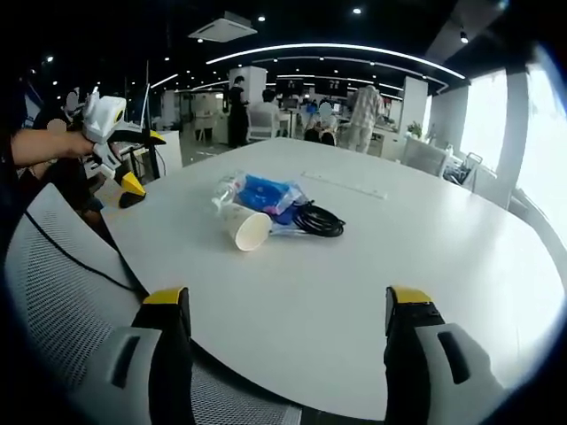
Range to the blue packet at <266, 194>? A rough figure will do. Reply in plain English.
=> Along the camera's viewing axis, the blue packet at <266, 194> is 44 cm out.
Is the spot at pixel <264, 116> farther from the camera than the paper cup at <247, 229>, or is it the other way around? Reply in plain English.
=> Between the spot at pixel <264, 116> and the paper cup at <247, 229>, the object deeper in the scene is the spot at pixel <264, 116>.
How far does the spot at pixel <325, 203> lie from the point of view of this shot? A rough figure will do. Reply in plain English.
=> The z-distance from the camera to the spot at pixel <325, 203> is 49 cm.
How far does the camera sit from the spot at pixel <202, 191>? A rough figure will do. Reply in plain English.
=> The spot at pixel <202, 191> appears at a camera distance of 51 cm.
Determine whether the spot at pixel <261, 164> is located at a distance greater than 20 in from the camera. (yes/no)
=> Yes.
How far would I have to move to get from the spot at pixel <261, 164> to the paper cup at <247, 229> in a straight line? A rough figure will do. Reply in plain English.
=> The straight-line distance between the spot at pixel <261, 164> and the paper cup at <247, 229> is 47 cm.
